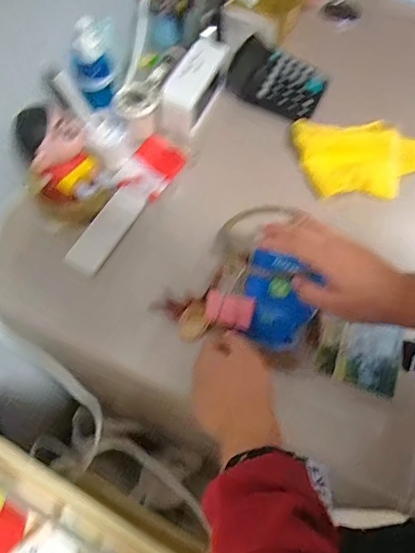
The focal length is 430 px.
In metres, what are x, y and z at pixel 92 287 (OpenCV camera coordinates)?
(-0.148, 0.015, 0.551)

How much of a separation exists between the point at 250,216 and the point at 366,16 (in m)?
0.497

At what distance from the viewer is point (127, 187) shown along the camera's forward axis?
554mm

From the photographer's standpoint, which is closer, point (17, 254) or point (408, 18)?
point (17, 254)

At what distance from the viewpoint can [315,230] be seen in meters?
0.418

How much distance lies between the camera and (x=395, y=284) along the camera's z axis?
382 mm

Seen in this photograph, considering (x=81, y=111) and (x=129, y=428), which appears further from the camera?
(x=129, y=428)

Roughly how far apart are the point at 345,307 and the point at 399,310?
4.6cm

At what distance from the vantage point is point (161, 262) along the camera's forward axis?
57.3 cm

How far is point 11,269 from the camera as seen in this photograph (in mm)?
516

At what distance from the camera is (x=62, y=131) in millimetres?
461

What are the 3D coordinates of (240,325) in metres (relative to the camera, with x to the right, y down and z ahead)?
(0.036, 0.053, 0.464)

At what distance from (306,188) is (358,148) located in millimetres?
92

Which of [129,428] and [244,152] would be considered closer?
[244,152]

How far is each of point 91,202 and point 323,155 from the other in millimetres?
324

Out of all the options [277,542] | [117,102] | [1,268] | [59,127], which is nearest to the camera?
[277,542]

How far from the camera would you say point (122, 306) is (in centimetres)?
56.8

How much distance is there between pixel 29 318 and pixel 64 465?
1.052ft

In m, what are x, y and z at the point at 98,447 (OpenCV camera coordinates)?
(-0.164, 0.256, 0.641)

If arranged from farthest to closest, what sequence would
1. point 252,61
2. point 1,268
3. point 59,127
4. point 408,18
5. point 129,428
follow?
point 129,428 > point 408,18 > point 252,61 > point 1,268 > point 59,127

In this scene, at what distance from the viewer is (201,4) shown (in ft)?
2.209

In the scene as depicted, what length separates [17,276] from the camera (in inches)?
20.31

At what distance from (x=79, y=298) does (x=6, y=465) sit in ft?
0.665
